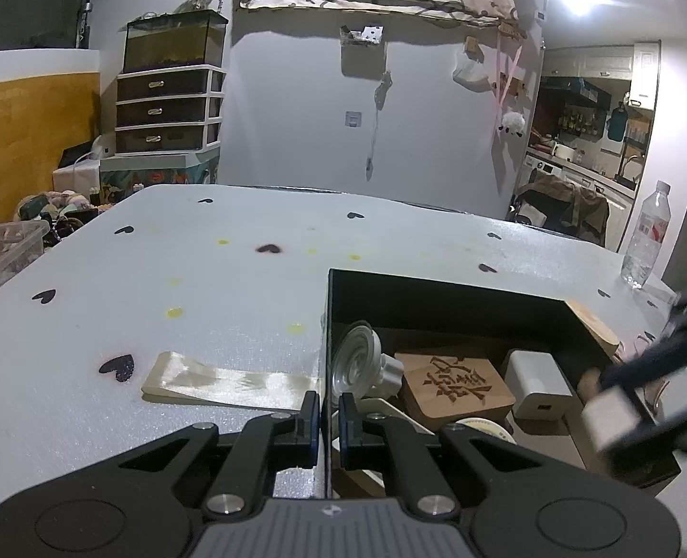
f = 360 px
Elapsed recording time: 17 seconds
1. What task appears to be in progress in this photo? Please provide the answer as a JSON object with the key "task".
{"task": "placing items into or removing items from an open box"}
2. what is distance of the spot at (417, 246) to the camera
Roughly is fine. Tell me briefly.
Maybe 49 cm.
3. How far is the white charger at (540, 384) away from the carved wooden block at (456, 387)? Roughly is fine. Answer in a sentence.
My estimate is 7 cm.
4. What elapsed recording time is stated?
The stated elapsed recording time is 17 seconds.
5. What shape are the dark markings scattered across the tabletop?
The dark markings are heart-shaped.
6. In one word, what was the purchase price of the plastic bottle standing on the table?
Unknown
